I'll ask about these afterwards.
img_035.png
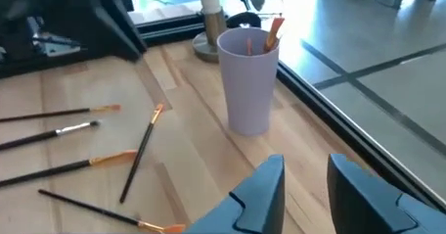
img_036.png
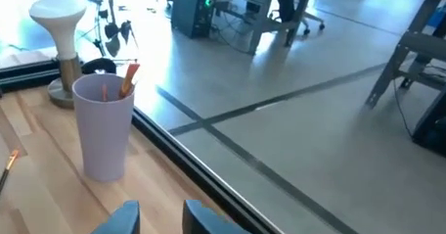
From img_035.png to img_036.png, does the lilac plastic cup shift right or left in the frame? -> Left.
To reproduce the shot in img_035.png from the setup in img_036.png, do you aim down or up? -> Down.
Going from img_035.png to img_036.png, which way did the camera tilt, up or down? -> Up.
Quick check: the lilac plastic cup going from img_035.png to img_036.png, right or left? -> Left.
